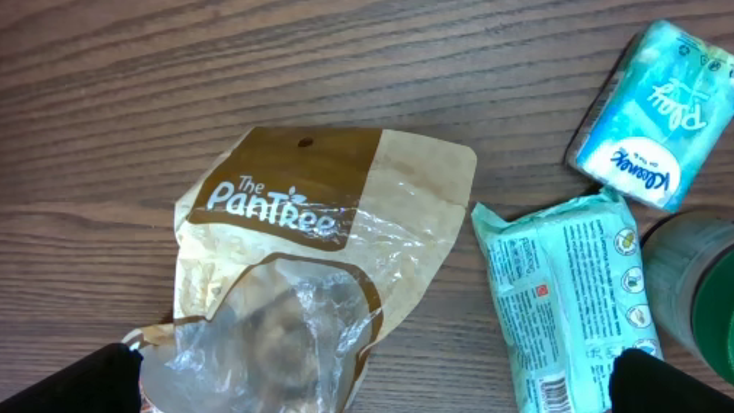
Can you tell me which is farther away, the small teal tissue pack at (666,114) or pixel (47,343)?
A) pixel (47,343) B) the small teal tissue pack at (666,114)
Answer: A
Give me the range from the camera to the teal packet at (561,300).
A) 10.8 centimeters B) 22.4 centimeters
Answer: B
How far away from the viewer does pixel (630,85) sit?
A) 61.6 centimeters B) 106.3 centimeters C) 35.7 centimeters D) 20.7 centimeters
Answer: D
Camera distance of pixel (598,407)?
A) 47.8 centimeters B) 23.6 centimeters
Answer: B
